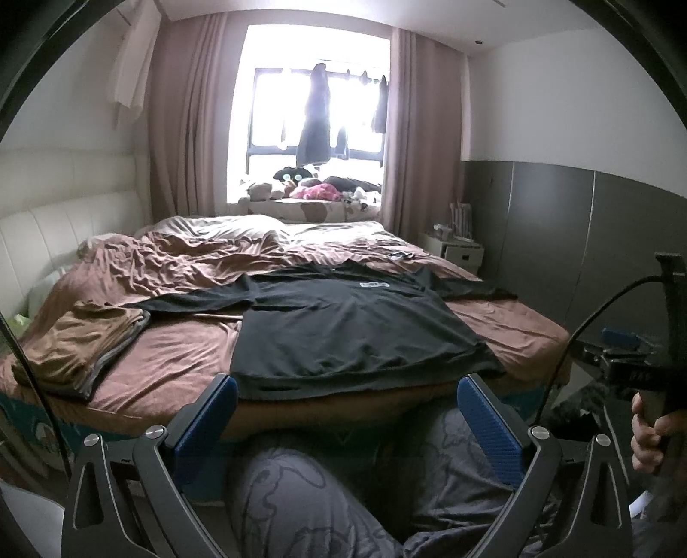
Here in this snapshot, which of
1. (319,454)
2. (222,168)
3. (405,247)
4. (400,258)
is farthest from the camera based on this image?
(222,168)

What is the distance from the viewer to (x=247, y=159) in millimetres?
2301

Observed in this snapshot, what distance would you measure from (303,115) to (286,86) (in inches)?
19.18

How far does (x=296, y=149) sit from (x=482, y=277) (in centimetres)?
213.1

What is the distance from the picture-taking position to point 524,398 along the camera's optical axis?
1.704 feet

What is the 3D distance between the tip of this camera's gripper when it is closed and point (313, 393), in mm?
289

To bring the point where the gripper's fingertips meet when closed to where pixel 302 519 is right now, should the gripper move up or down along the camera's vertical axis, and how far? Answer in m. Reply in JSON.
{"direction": "down", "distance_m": 0.208}

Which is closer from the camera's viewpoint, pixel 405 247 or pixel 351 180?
pixel 405 247

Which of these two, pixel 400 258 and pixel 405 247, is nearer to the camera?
pixel 400 258

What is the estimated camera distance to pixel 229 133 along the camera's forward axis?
1.573 metres

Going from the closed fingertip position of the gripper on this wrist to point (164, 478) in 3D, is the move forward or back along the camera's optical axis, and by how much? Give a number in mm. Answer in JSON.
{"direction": "back", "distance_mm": 86}

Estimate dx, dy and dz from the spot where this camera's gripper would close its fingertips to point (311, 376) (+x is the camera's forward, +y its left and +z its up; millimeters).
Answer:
(297, 56, -97)

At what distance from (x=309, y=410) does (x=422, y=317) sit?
390 millimetres

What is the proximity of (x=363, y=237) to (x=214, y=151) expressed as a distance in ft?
4.303

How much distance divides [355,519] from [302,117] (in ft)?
9.172

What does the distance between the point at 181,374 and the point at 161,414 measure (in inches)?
4.00

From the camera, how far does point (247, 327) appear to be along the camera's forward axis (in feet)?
1.843

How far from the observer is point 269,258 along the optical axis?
1.007m

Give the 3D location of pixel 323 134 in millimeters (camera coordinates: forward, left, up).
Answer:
(2111, 200, 1522)

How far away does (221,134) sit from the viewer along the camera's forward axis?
1.542 meters

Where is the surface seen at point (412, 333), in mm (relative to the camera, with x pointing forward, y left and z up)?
(588, -154, -82)

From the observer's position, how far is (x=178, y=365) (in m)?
0.419

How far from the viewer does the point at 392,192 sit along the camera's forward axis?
2.000 m

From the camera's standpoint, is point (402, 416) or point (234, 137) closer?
point (402, 416)

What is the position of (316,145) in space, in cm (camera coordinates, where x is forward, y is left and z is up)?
(212.5, 26.4, 139.9)

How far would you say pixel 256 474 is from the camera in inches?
10.60

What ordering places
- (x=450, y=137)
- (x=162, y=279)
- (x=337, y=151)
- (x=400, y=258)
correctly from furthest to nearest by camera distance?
(x=337, y=151)
(x=450, y=137)
(x=400, y=258)
(x=162, y=279)
